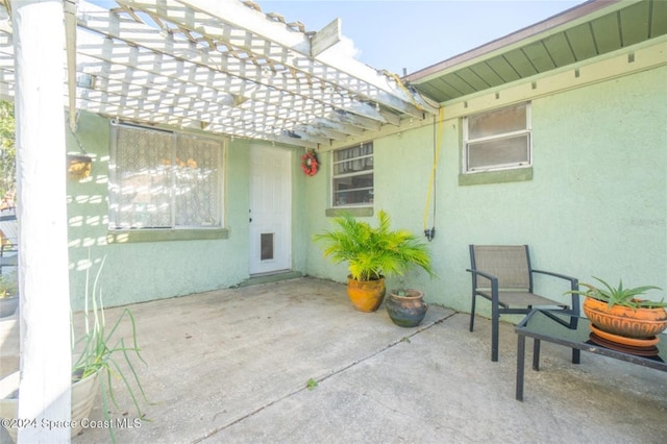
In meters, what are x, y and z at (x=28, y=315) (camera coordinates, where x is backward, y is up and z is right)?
(-1.16, -0.36, -1.17)

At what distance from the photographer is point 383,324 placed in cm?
314

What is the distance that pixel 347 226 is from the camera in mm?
3645

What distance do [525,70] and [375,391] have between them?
10.1 feet

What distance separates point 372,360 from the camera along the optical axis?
2371 millimetres

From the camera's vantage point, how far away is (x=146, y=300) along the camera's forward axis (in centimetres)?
392

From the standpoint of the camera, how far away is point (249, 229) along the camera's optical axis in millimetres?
4859

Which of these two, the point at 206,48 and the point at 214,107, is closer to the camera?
the point at 206,48

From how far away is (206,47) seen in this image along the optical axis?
87.4 inches

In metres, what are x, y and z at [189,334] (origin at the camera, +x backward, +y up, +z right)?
(-2.88, -1.07, -1.38)

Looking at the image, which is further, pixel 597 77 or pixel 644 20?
pixel 597 77

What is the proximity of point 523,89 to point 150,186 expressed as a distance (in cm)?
452

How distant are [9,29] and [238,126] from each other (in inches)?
88.3

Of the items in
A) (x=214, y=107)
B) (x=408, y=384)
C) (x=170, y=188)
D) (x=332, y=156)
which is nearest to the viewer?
(x=408, y=384)

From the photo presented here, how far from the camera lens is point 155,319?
3.27 meters

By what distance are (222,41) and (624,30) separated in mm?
2926

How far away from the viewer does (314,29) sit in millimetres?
2080

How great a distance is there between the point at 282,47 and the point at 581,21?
2107 millimetres

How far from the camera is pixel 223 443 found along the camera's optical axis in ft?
4.91

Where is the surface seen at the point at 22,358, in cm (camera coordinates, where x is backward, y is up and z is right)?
(-116, -52, -120)

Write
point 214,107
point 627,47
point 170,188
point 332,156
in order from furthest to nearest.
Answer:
1. point 332,156
2. point 170,188
3. point 214,107
4. point 627,47

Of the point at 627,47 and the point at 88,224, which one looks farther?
the point at 88,224

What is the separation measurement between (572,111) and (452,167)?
1.19 meters
